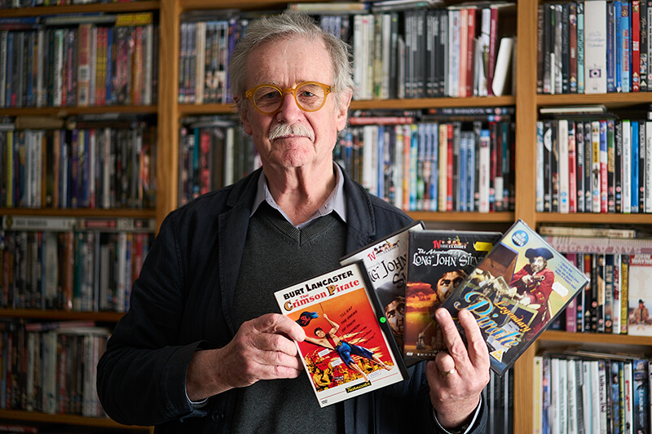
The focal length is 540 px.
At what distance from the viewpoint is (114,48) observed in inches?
82.1

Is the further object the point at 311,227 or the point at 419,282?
the point at 311,227

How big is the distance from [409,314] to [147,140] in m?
1.51

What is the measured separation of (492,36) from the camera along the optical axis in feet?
5.98

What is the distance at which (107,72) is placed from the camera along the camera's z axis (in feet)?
6.85

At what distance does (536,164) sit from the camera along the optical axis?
5.85 ft

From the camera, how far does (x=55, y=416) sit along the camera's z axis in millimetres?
2090

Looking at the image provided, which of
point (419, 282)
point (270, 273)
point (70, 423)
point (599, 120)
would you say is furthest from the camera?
point (70, 423)

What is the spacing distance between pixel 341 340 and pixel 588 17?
1.44 metres

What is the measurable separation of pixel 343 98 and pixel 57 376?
65.6 inches

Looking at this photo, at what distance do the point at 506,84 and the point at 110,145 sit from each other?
1477 millimetres

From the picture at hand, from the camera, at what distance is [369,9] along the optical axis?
1930mm

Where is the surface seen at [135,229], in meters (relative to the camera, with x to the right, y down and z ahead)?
(-0.73, 0.05, 2.07)

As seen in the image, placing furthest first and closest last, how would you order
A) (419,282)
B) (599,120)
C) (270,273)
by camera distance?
(599,120)
(270,273)
(419,282)

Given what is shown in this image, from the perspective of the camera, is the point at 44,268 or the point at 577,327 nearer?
the point at 577,327

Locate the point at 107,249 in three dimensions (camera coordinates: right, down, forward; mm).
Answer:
(-850, 127, 2111)

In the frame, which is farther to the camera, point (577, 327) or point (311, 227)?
point (577, 327)

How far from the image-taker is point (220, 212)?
1.16 meters

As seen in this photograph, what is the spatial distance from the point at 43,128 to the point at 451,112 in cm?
160

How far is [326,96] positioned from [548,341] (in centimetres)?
136

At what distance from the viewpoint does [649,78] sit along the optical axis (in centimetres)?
171

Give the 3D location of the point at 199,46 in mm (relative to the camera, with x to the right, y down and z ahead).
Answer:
(-469, -631, 2014)

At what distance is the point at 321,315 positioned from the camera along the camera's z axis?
2.97 ft
